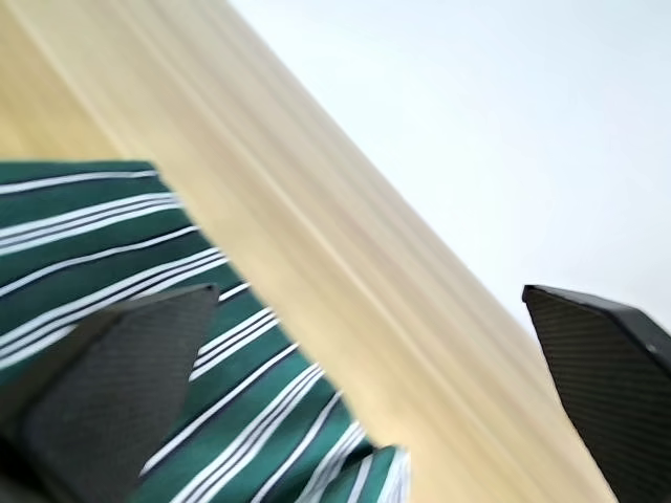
The estimated depth of the point at [133, 307] from the camera is 7 cm.
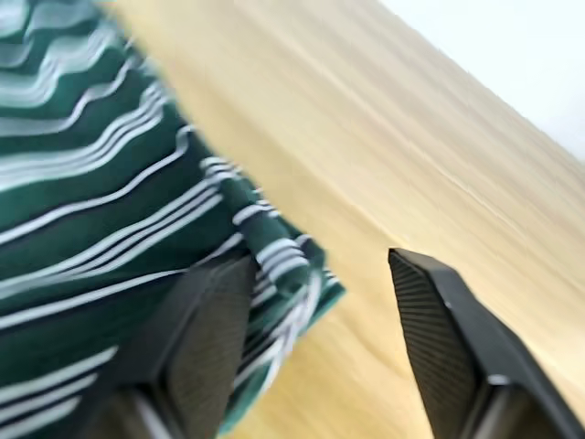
The estimated depth of the point at [428, 390] from the camera is 7 cm.
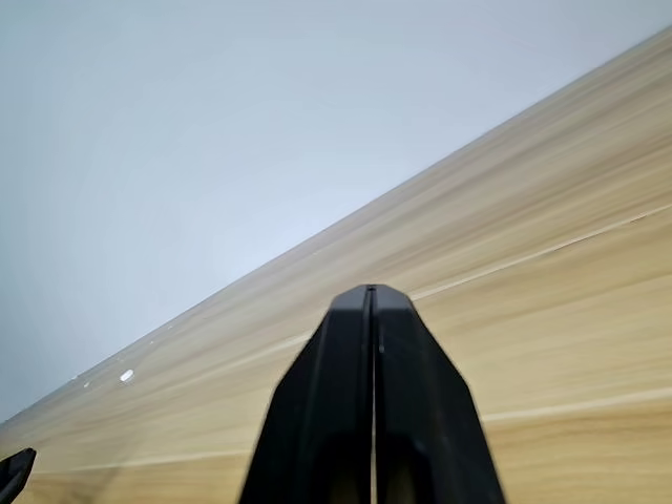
The estimated depth of the point at [424, 172] from the camera is 60 cm.
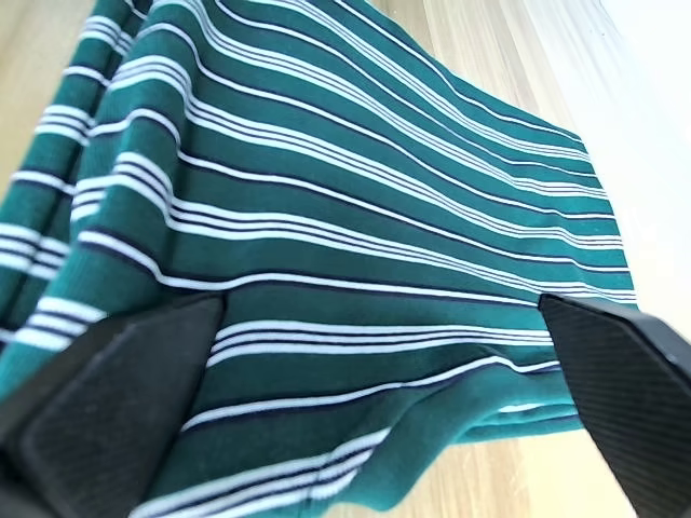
The estimated depth of the point at [574, 382] from the camera is 8 cm.
